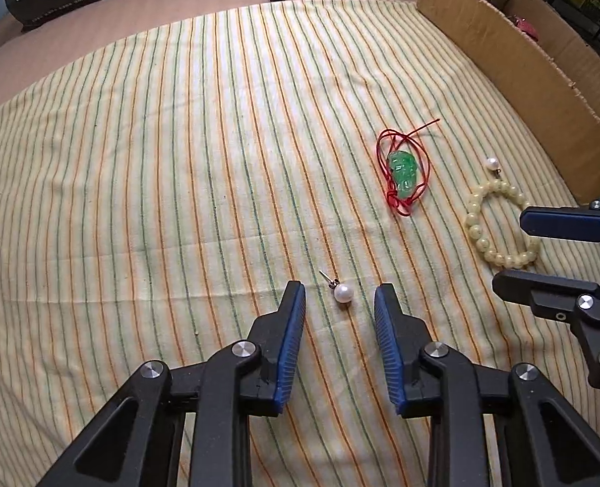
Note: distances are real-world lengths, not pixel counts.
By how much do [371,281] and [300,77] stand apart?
0.131m

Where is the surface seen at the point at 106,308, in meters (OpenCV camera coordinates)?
(-0.091, 0.032, 0.121)

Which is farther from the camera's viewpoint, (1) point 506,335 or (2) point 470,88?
(2) point 470,88

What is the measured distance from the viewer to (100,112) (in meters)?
0.152

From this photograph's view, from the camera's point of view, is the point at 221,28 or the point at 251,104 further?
the point at 221,28

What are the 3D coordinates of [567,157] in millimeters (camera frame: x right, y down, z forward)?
(199, -61, 157)

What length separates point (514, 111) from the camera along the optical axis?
0.187 m

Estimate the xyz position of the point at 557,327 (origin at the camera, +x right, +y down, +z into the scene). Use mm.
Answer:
(155, 58, 133)

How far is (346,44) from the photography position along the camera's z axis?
0.188 metres

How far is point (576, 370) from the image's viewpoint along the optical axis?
12.5cm

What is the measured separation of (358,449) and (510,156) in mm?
203

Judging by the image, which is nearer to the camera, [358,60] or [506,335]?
[506,335]

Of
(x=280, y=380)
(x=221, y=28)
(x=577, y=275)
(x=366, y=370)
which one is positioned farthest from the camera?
(x=221, y=28)

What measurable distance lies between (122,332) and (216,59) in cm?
17.1

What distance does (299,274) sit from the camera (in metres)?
0.134

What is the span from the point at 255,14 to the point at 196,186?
161mm

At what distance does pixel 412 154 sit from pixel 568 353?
0.546 feet

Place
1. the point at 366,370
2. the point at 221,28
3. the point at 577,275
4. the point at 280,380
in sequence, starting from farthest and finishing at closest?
the point at 221,28 > the point at 577,275 > the point at 366,370 > the point at 280,380

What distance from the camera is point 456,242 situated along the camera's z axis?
146mm

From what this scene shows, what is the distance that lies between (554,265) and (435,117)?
0.423ft

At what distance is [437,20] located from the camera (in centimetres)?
20.8

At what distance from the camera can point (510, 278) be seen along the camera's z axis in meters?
0.114

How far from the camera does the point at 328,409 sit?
0.384 ft
